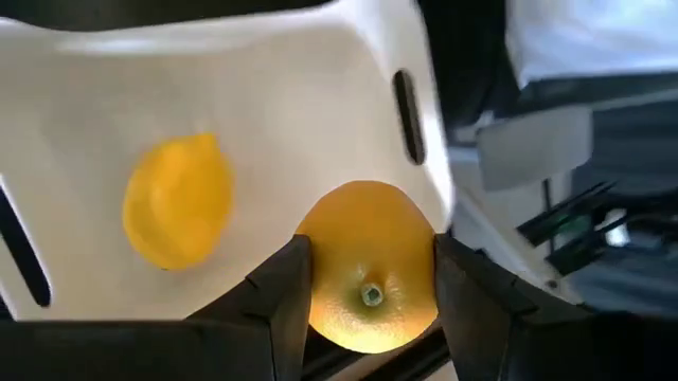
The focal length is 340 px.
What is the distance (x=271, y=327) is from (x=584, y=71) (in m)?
0.593

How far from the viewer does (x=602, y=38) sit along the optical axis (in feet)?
1.443

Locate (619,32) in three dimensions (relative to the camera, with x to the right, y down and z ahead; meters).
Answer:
(0.352, -0.204, 0.430)

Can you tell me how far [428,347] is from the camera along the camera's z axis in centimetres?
30.0

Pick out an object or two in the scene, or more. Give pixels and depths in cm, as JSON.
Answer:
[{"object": "glossy yellow-orange oval lemon", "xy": [369, 264], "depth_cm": 9.6}, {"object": "shallow white rectangular tray", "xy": [212, 95], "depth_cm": 20.3}]

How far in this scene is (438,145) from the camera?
0.628ft

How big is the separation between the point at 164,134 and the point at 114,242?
65 mm

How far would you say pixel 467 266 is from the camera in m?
0.081

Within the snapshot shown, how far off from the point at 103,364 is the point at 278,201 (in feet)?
0.634

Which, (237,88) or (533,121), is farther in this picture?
(533,121)

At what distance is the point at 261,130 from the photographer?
21.9cm

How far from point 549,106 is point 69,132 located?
59.7 centimetres

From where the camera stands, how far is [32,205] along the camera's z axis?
0.550 ft

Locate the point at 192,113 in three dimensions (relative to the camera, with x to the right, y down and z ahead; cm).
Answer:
(-8.7, -4.6, 19.9)

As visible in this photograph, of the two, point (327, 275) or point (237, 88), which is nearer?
point (327, 275)

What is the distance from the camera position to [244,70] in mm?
211

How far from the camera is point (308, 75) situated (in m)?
0.231

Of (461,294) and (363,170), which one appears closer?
(461,294)
